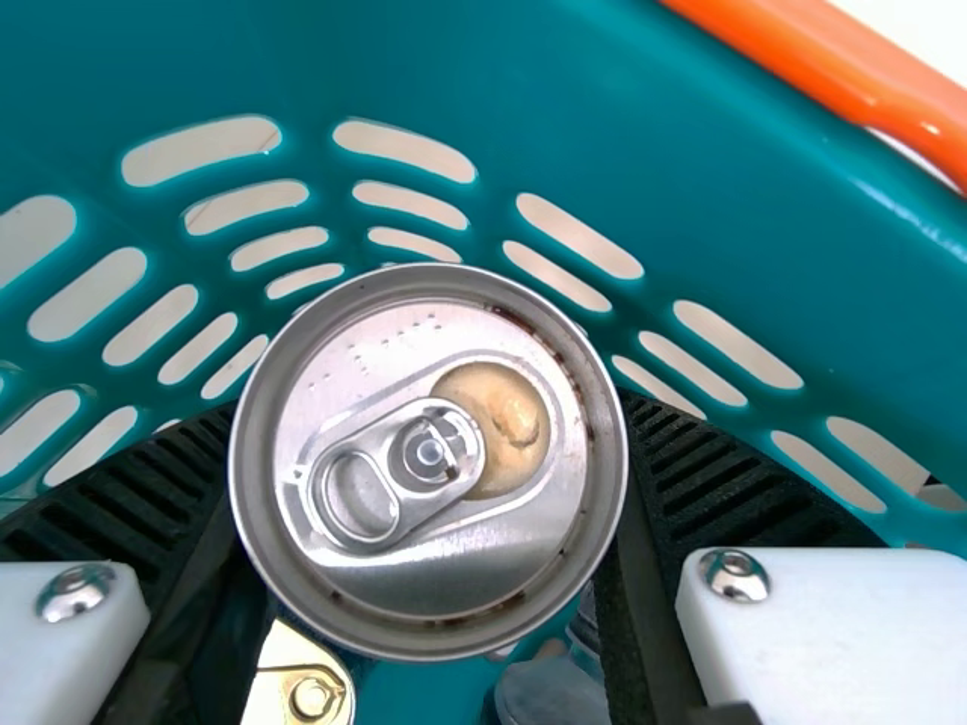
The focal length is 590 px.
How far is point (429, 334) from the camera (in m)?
0.095
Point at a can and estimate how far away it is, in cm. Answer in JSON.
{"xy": [428, 456], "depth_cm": 8.9}
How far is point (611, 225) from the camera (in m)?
0.094
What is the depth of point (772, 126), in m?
0.064
